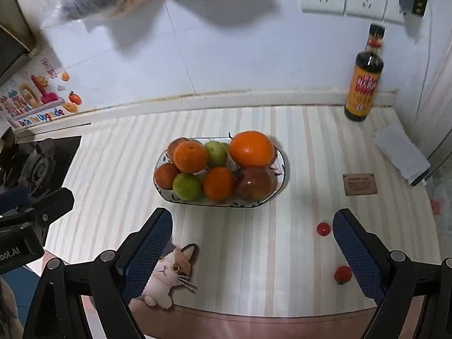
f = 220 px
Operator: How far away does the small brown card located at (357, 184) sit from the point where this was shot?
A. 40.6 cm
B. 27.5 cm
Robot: A. 40.6 cm
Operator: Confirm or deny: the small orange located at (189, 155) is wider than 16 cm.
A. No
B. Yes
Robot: A. No
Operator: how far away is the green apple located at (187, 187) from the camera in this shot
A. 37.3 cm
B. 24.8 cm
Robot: A. 37.3 cm
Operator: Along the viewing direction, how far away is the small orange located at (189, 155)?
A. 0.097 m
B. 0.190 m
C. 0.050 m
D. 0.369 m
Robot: D. 0.369 m
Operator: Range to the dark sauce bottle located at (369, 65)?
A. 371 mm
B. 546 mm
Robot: A. 371 mm
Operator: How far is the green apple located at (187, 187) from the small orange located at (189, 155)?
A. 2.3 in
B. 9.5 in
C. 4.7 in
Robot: A. 2.3 in
